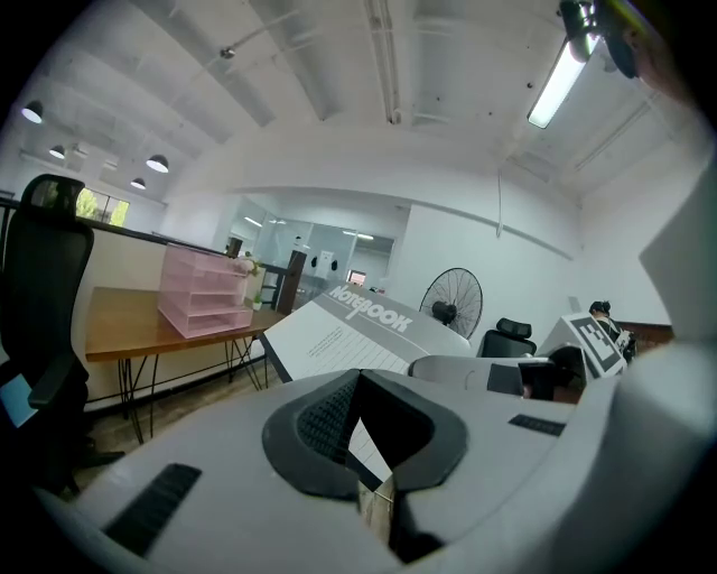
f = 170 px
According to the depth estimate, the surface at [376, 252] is 4.3 m from the camera.
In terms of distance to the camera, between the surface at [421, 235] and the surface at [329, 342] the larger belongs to the surface at [421, 235].
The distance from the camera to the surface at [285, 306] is 2.1 m.
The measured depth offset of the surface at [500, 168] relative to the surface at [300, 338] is 1.3 m.
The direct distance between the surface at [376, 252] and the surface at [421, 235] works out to 2.6 m.
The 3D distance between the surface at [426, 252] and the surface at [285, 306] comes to 1.9 m.
